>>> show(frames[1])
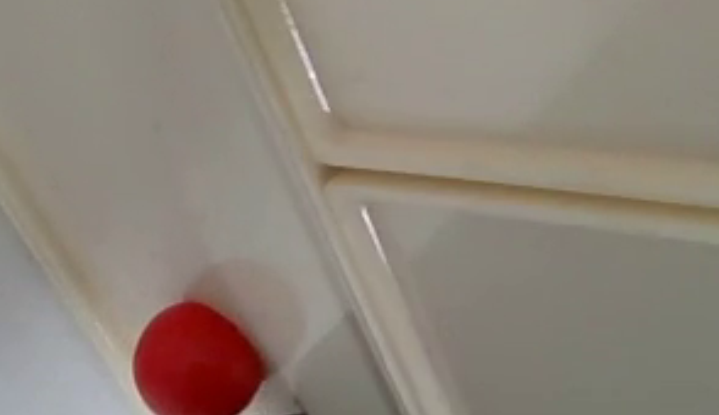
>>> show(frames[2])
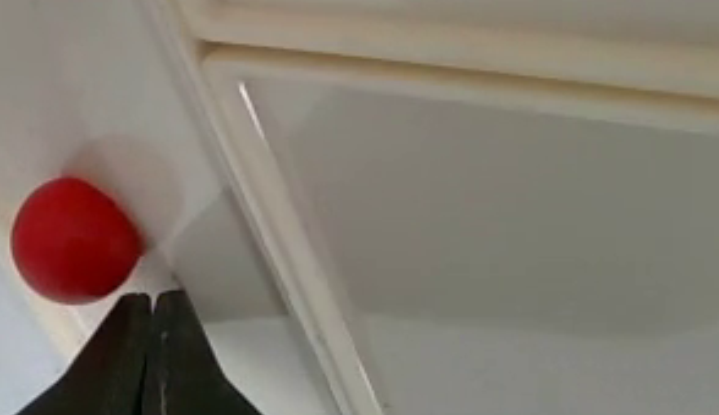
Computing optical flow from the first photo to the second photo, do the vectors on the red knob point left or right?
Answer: left
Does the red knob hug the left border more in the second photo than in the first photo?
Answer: yes
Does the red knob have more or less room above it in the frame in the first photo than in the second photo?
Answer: more
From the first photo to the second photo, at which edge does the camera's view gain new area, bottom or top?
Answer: bottom
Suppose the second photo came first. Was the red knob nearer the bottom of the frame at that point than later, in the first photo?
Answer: no
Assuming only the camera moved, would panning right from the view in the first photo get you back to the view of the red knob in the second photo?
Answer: yes
